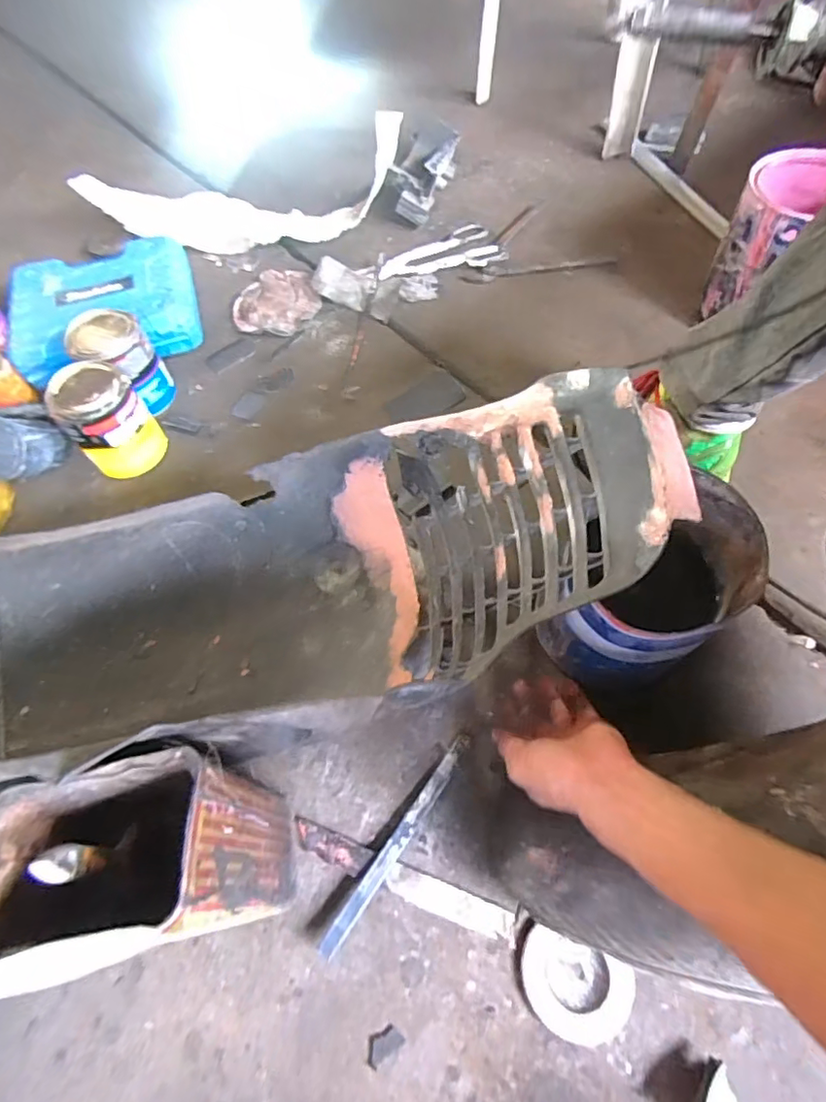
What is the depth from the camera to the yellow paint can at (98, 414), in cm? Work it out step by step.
Edges: (62, 368), (154, 468)
True size across the line of sight ≈ 18.7 cm
Size in the image = √((154 - 62)² + (468 - 368)²) = 136 px
Focal length ≈ 560 px
Depth = focal length · true size / size in the image = 560 · 18.7 / 136 = 77.0 cm
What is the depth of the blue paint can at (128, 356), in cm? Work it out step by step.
Edges: (69, 323), (175, 397)
True size across the line of sight ≈ 18.9 cm
Size in the image = √((175 - 69)² + (397 - 323)²) = 129 px
Depth = focal length · true size / size in the image = 560 · 18.9 / 129 = 82.0 cm
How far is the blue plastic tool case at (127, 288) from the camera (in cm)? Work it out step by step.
Edges: (7, 339), (197, 296)
True size across the line of sight ≈ 32.0 cm
Size in the image = √((197 - 7)² + (339 - 296)²) = 195 px
Depth = focal length · true size / size in the image = 560 · 32.0 / 195 = 91.9 cm
